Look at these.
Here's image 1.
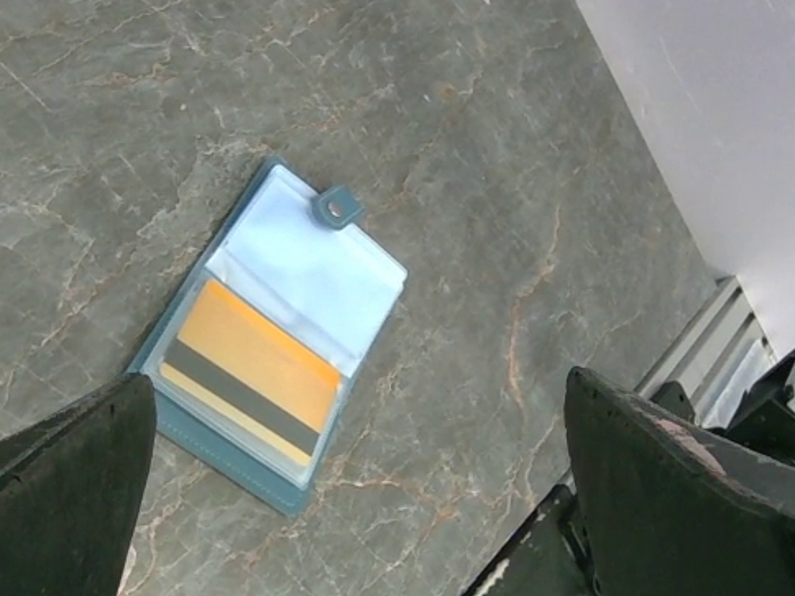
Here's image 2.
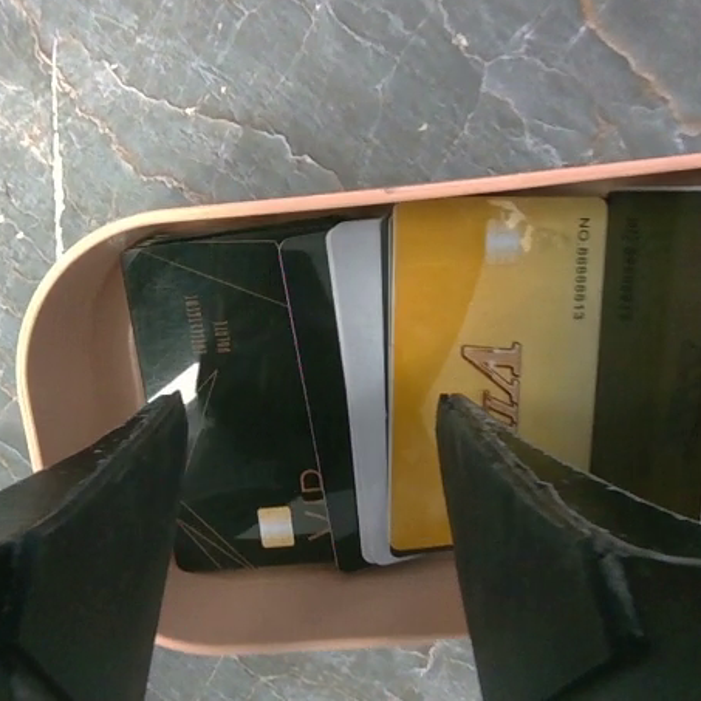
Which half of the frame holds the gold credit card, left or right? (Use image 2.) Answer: Right
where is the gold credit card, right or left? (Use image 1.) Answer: Left
